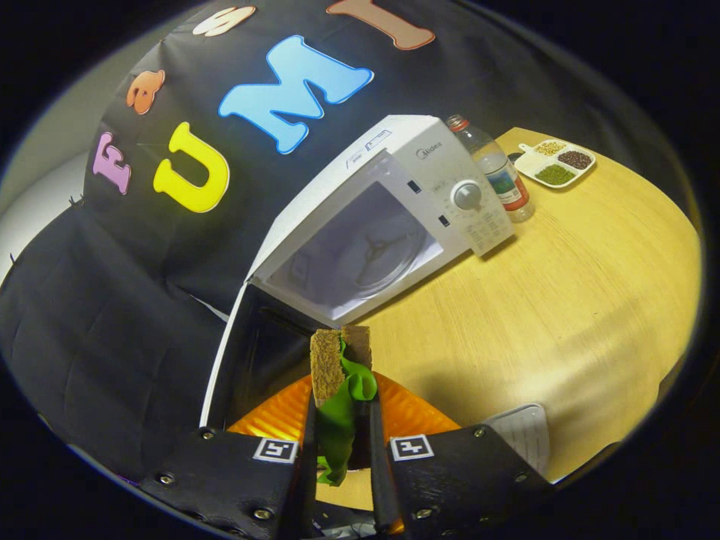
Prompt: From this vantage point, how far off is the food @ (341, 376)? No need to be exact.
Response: 11cm

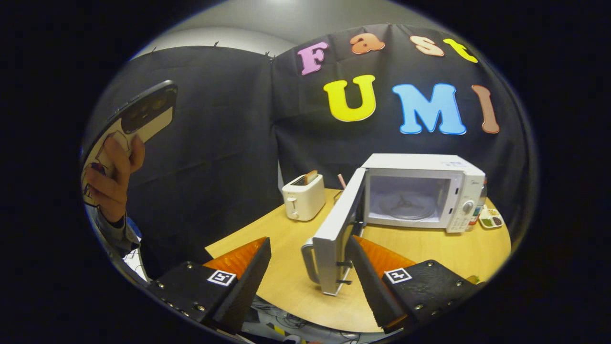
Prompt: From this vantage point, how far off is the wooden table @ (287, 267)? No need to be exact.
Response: 38cm

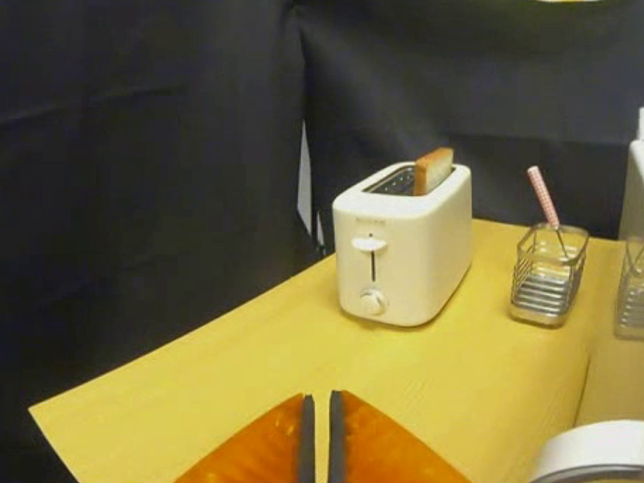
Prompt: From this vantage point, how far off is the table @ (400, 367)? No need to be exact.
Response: 46cm

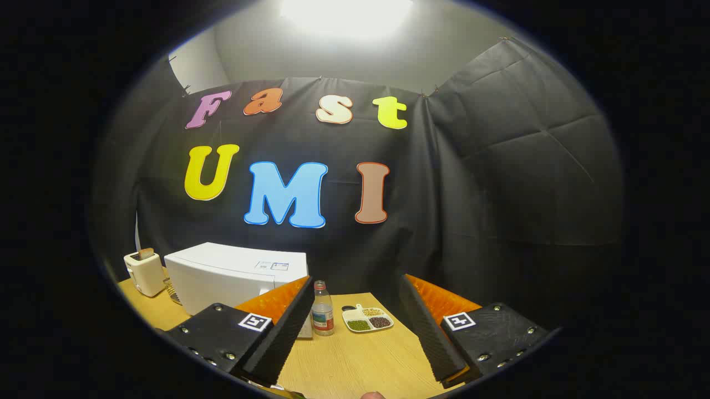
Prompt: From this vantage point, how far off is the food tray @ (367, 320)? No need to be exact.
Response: 47cm

